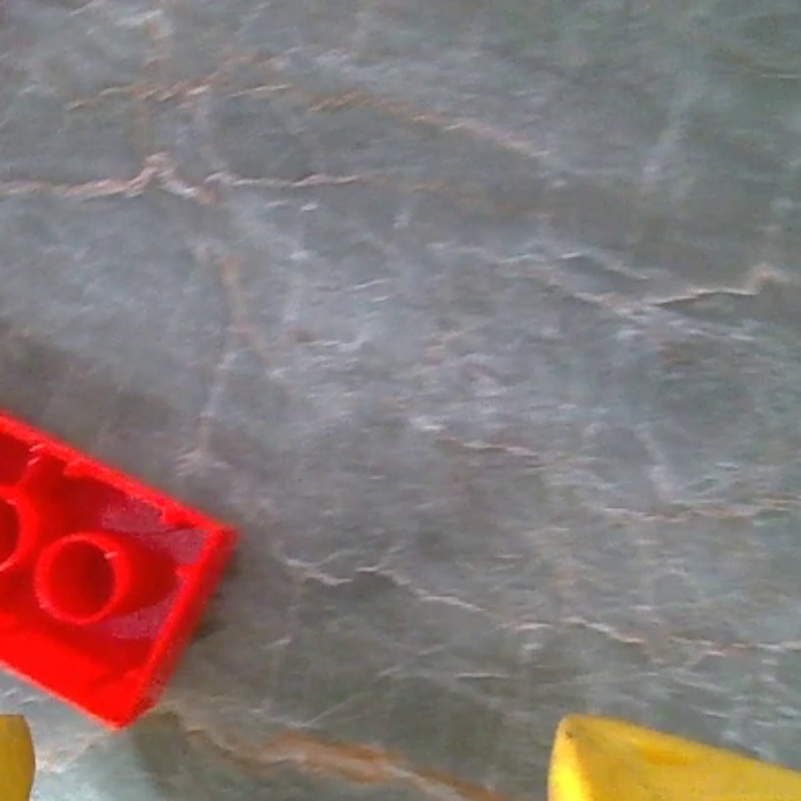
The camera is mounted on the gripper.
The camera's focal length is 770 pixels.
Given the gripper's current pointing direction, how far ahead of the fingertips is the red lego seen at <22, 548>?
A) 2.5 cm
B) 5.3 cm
A
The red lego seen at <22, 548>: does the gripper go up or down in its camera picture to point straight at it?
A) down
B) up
B
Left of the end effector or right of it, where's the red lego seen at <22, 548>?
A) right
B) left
B
